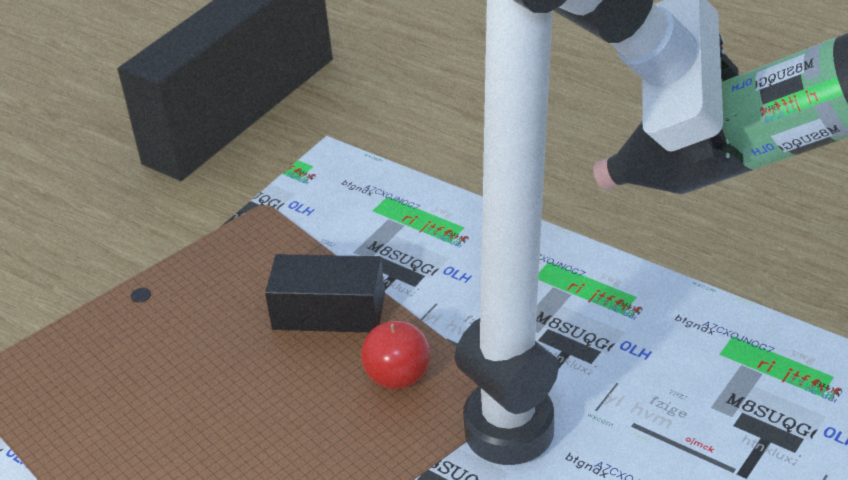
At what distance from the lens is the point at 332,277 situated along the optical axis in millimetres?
1463

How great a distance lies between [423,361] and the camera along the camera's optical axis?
138.8 cm

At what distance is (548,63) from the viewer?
1090mm

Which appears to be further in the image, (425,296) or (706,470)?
(425,296)

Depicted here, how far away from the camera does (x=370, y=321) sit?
146.5 centimetres

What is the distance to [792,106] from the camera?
126.3cm

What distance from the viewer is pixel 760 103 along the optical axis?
128.0cm

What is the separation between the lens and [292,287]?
4.777ft

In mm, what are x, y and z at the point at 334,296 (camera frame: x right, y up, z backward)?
(-91, -57, -1446)

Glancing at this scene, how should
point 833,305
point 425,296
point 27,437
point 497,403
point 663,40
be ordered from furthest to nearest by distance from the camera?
point 833,305 → point 425,296 → point 27,437 → point 497,403 → point 663,40

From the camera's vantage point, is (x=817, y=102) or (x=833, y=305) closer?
(x=817, y=102)

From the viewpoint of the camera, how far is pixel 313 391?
1420 mm

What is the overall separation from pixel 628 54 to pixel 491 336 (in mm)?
271

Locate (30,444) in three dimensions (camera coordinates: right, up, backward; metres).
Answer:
(-0.384, -0.199, -1.392)

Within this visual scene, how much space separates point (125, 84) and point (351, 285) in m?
1.625

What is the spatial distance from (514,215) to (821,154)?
6.423ft

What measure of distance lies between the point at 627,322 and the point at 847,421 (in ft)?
0.789
